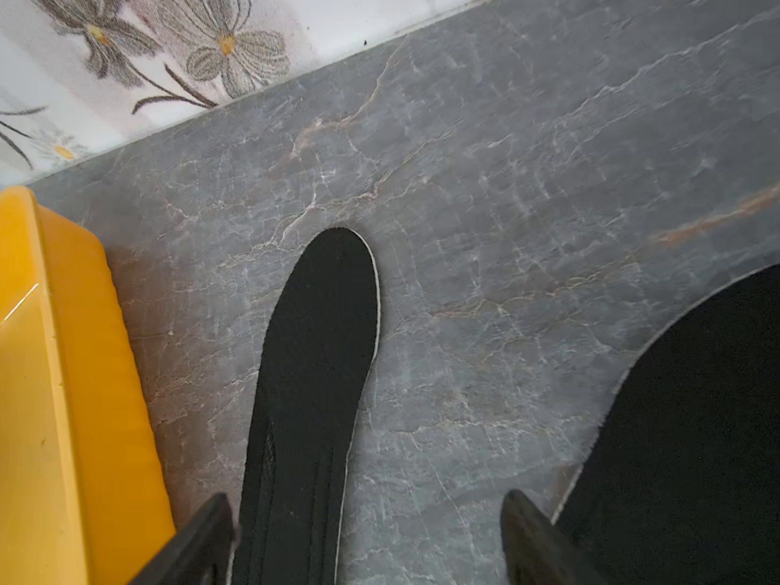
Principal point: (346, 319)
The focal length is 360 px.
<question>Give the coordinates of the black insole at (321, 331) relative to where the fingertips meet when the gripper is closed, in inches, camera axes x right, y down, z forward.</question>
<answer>(-0.9, -1.5, 5.2)</answer>
